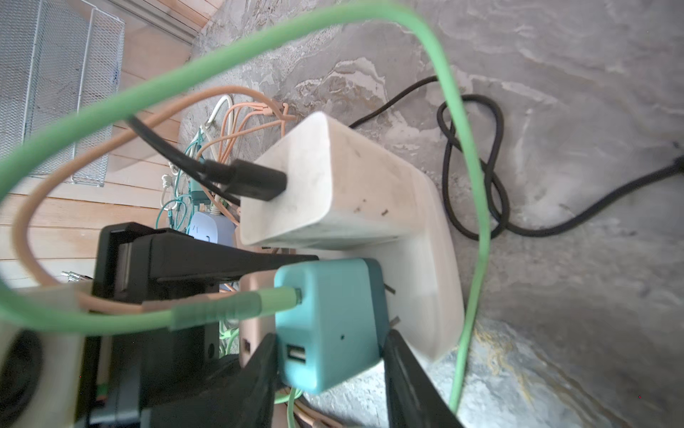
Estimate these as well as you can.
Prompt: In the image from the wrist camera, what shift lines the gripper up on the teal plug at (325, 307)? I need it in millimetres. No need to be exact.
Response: Right by 1 millimeter; up by 22 millimeters.

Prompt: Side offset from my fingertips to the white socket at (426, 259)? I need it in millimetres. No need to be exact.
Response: Right by 43 millimeters.

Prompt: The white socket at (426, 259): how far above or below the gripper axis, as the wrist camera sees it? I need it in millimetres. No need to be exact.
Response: Up by 26 millimeters.

